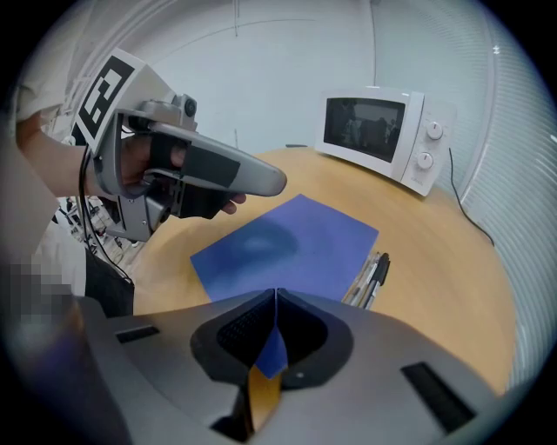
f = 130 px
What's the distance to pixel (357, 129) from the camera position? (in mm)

313

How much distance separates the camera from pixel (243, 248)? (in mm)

159

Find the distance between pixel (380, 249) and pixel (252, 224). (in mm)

180

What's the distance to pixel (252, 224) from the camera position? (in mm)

189

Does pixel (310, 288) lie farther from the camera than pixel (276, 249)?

No.

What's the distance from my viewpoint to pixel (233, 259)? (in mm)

147

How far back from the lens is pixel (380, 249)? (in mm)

144

